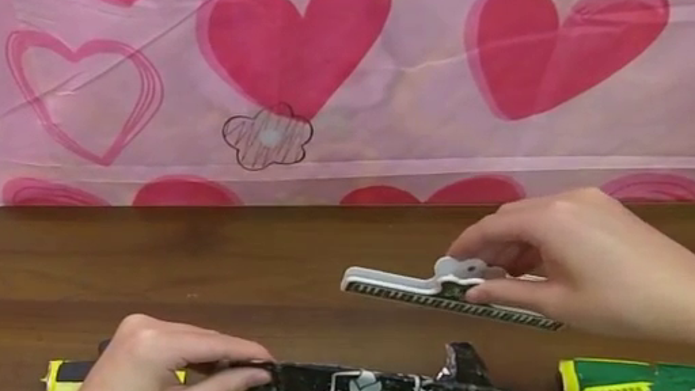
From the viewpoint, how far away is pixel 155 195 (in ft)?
2.23

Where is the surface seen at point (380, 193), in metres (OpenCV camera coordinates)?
(0.033, -0.001, 0.718)

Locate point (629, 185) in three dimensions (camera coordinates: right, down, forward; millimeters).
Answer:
(273, -6, 708)

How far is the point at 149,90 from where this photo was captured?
56.9cm

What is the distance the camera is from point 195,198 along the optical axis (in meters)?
0.68

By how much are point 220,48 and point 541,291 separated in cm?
34.0

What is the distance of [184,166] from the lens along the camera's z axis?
0.64m

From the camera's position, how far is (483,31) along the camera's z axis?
0.58 m

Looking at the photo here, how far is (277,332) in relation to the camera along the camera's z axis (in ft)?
1.79

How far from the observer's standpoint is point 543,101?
63.8cm

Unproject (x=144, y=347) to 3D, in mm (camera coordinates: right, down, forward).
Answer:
(-109, 90, 323)

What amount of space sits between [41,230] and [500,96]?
488mm

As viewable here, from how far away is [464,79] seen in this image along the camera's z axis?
0.61 m

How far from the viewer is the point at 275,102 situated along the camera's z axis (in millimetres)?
593

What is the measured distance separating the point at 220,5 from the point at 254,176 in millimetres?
200
